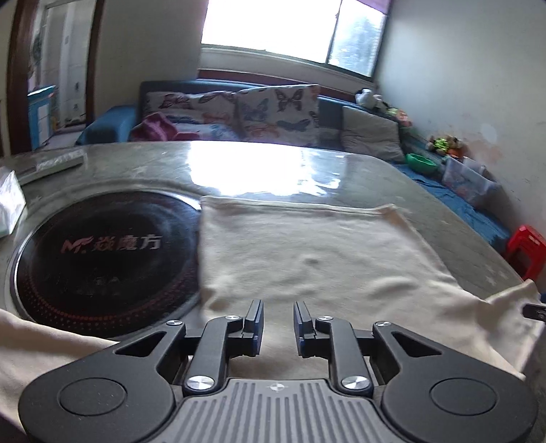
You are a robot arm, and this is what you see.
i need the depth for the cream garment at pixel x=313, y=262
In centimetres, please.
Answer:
25.4
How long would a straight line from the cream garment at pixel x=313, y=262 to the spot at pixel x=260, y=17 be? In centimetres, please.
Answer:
280.0
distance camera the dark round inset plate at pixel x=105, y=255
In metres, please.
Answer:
0.220
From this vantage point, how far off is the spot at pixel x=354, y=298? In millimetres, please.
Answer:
222
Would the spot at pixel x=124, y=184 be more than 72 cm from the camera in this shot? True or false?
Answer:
false
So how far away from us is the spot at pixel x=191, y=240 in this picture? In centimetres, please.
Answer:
26.6
